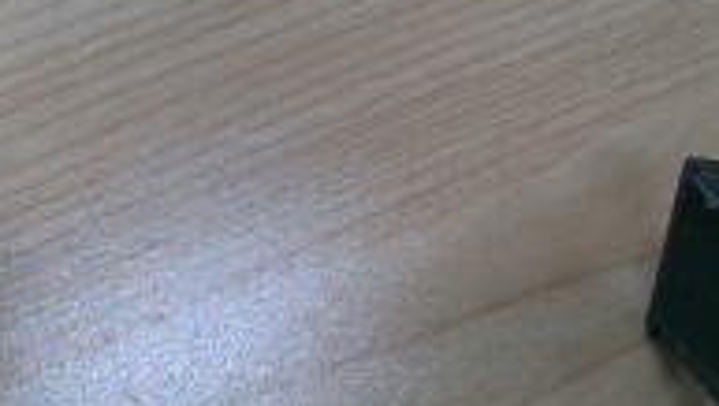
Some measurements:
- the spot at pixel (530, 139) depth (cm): 11.5
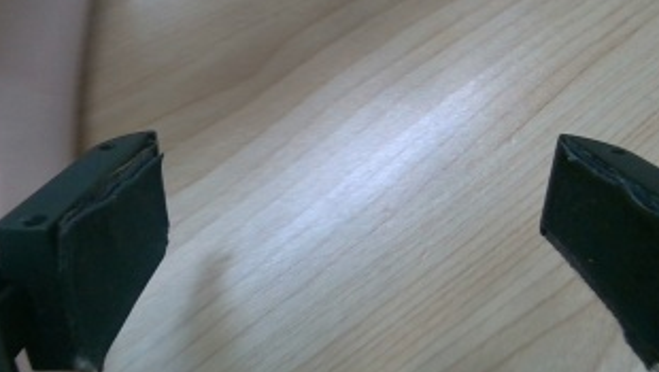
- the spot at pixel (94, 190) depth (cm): 7.4
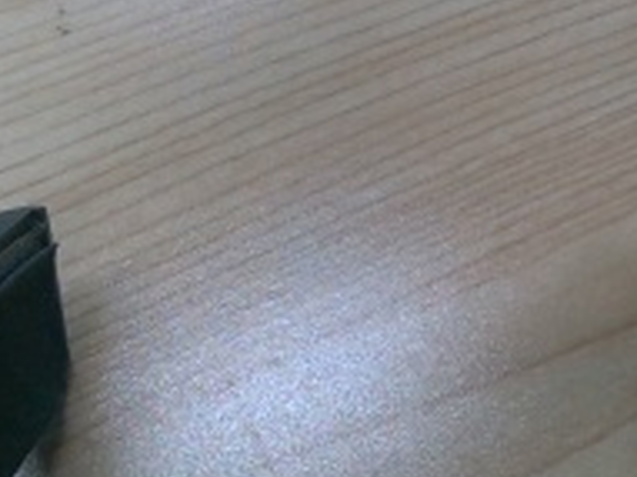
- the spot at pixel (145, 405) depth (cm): 9.6
